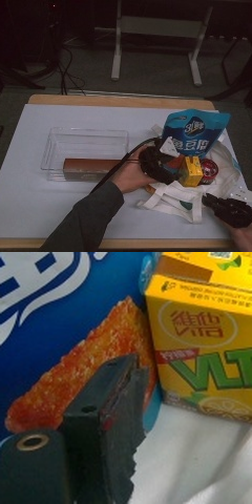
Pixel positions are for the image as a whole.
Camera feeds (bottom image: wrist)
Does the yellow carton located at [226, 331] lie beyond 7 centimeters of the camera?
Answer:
Yes.
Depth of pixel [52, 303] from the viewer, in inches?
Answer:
4.4 inches.
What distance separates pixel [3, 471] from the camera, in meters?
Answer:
0.068 meters.
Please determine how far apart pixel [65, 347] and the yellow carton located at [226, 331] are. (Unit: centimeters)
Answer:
6.5 centimeters.
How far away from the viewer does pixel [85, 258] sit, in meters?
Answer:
0.113 meters.
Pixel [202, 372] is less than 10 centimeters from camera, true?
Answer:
No.
